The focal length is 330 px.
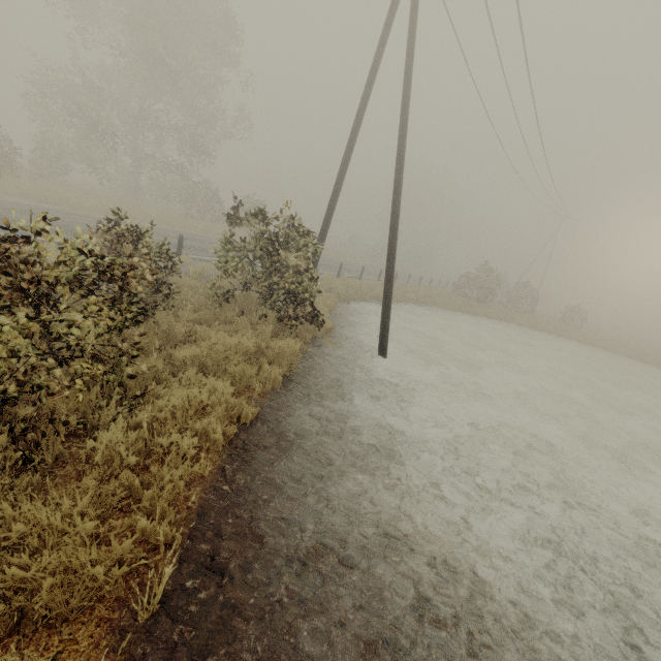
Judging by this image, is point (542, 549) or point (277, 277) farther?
point (277, 277)

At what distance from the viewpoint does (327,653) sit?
2.59 metres

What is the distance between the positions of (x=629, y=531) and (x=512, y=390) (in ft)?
18.0

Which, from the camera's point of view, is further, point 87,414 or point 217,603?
point 87,414

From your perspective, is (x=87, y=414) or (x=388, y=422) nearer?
(x=87, y=414)

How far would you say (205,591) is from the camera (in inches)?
107

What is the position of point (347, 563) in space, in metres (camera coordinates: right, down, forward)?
(0.17, 2.36, 3.36)

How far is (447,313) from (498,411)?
46.2 feet

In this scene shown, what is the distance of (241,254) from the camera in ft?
25.7

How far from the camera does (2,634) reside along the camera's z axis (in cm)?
214

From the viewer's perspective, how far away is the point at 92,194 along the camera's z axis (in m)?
23.7

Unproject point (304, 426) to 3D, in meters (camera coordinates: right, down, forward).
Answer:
(-0.43, 1.54, 5.34)

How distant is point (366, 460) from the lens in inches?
198

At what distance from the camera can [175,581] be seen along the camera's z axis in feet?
8.95

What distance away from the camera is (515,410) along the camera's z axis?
357 inches

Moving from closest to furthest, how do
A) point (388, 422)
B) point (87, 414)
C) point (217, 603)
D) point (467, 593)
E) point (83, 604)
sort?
1. point (83, 604)
2. point (217, 603)
3. point (467, 593)
4. point (87, 414)
5. point (388, 422)

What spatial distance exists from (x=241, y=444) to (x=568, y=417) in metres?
9.92

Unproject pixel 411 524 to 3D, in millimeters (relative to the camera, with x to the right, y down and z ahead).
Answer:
(1008, 2408, 4109)

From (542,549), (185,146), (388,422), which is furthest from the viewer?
(185,146)

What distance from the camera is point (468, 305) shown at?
2517cm

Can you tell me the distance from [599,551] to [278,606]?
15.7 feet

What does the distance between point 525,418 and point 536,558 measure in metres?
5.15
